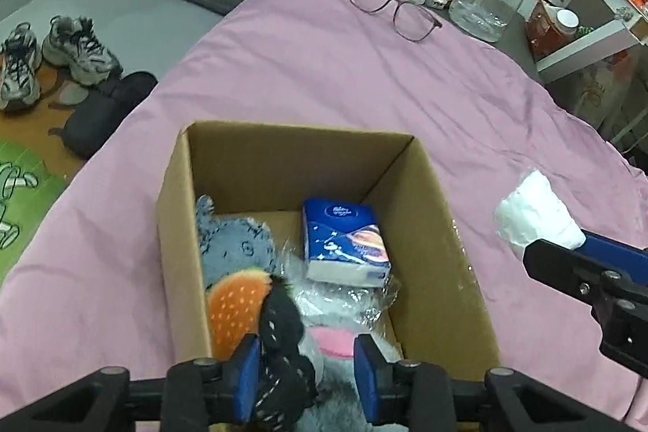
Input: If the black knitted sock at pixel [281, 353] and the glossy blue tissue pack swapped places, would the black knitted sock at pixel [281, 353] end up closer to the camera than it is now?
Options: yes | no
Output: no
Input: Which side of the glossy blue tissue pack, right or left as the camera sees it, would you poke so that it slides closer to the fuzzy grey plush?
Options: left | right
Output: right
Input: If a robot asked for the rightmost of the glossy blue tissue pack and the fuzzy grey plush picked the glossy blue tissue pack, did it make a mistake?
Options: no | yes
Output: no
